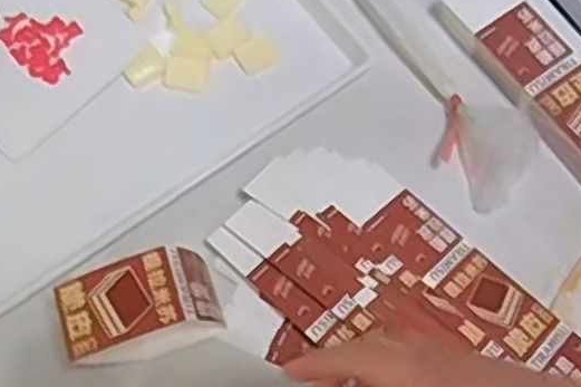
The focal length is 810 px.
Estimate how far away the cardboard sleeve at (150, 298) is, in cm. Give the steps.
Edges: (61, 331), (213, 284)
Actual span ≈ 12.5 cm
Apparent span = sqrt((213 - 61)^2 + (331 - 284)^2) = 159 px
Depth = focal length * actual span / apparent span = 810 * 12.5 / 159 = 63.7 cm
